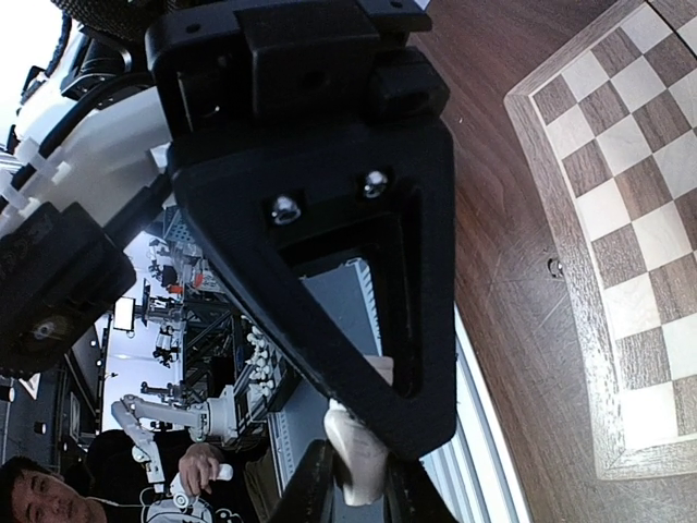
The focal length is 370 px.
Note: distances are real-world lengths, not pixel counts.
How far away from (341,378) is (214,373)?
11.453 ft

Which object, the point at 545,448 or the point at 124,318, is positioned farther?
the point at 124,318

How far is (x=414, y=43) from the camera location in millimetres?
435

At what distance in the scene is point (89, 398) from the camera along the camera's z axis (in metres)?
3.680

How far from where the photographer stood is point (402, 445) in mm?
75

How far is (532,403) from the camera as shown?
0.779 ft

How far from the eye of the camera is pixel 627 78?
169 millimetres

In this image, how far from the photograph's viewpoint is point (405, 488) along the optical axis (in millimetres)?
67

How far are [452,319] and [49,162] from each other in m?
0.109

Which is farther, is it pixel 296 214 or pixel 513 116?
pixel 513 116

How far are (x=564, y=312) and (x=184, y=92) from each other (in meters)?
0.253

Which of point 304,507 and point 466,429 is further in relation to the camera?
point 466,429

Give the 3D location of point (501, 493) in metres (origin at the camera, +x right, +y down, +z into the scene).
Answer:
(0.118, 0.187, 0.239)

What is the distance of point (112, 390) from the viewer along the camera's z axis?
8.779 feet

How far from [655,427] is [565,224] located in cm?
13.6

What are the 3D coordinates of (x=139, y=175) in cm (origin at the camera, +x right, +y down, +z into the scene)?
(-6.0, -2.3, 9.0)

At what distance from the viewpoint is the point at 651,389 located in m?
0.145
